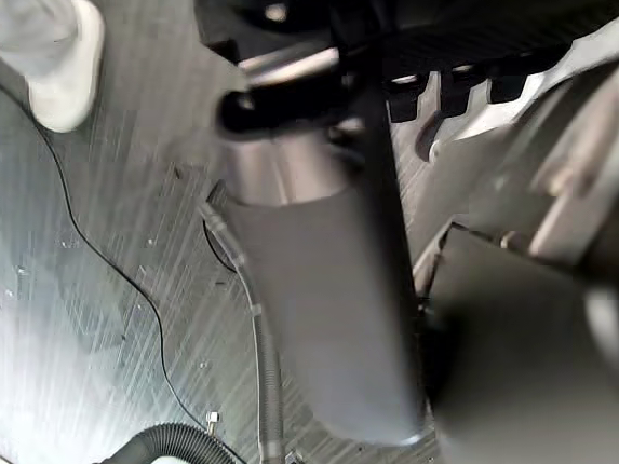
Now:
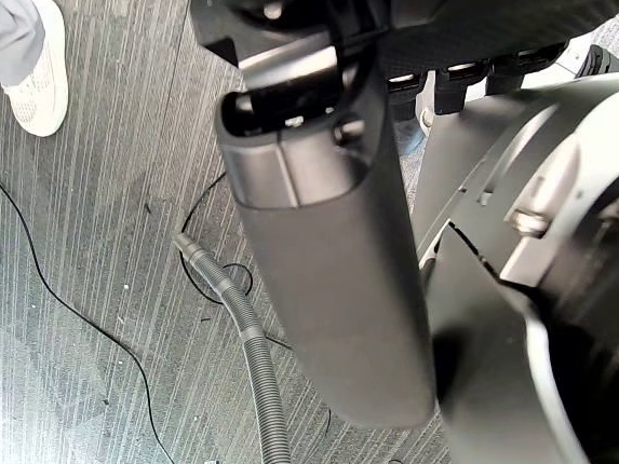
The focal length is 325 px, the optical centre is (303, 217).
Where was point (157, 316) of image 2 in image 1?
[176, 272]
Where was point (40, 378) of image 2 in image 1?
[65, 307]
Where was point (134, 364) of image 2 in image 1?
[151, 309]
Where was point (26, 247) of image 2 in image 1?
[60, 190]
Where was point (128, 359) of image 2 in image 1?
[146, 305]
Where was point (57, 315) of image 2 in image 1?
[85, 256]
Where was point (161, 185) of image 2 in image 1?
[192, 152]
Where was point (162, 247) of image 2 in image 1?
[187, 212]
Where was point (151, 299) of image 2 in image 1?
[172, 256]
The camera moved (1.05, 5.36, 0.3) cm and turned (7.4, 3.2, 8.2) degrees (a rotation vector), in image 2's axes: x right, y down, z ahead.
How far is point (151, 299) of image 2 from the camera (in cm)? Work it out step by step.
Same point in image 1: (172, 256)
Lens distortion: small
Without the rotation = (172, 256) rotated by (-7.4, -3.2, -8.2) degrees = (157, 322)
Shift in y = 322 − 299 = 23 px
Pixels from centre = 322 − 217 = 105 px
Depth = (focal length × move down − pixels from centre × move ahead) / shift = (325 × 5.36 − 105 × 0.3) / 23 = (1742 − 31.5) / 23 = 1710.5 / 23 = 74.4 cm
